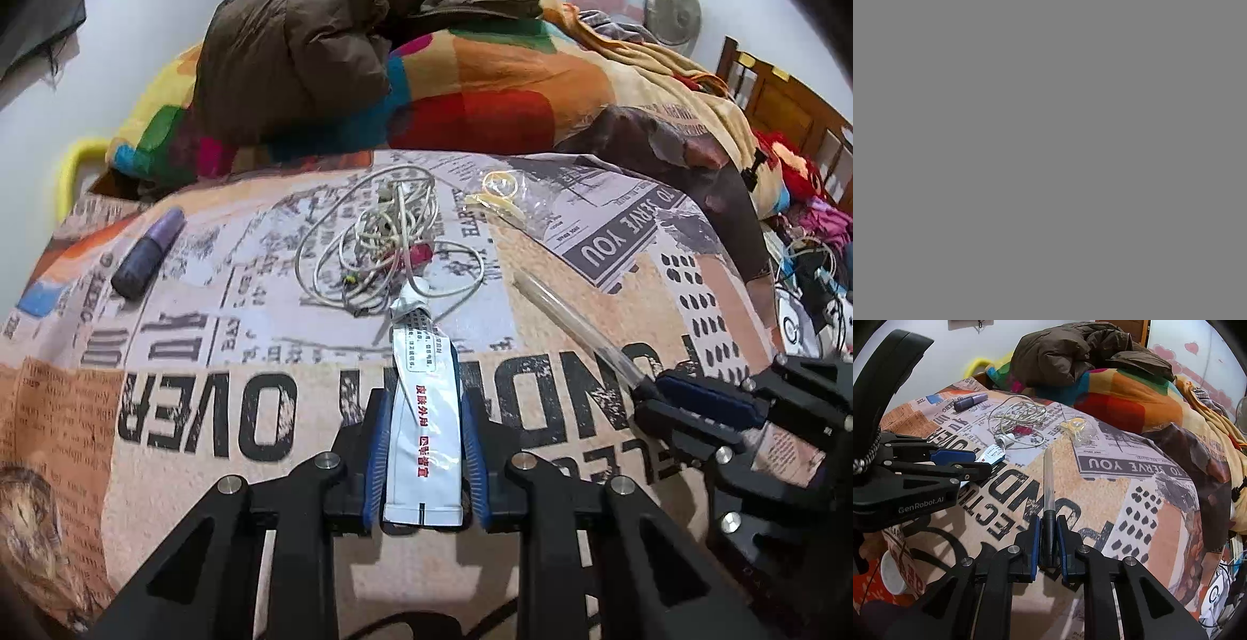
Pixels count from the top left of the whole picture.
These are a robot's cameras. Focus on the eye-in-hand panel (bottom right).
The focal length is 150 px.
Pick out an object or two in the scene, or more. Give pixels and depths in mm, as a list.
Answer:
- pen (1048, 487): 146 mm

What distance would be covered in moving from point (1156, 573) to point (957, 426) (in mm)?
351

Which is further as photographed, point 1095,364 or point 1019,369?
point 1095,364

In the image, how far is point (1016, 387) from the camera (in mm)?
453

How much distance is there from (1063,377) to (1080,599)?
0.343m

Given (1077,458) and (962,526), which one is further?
(1077,458)

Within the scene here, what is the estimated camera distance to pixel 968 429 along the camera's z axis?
21.6cm

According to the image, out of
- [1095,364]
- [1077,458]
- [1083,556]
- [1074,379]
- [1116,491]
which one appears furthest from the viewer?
[1095,364]

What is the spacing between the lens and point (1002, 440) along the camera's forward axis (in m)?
0.184

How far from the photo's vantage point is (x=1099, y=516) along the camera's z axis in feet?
0.431

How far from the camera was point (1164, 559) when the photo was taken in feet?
0.326

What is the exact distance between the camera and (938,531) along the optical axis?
0.117 m

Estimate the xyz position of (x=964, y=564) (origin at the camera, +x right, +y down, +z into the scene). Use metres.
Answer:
(-0.040, 0.040, 0.060)

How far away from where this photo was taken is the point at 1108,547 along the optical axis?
11.4cm

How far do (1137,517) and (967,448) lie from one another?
0.224 m

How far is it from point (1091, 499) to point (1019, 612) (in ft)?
0.393

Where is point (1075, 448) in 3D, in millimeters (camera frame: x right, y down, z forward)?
(39, -43, 187)

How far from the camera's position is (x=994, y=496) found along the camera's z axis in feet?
0.468
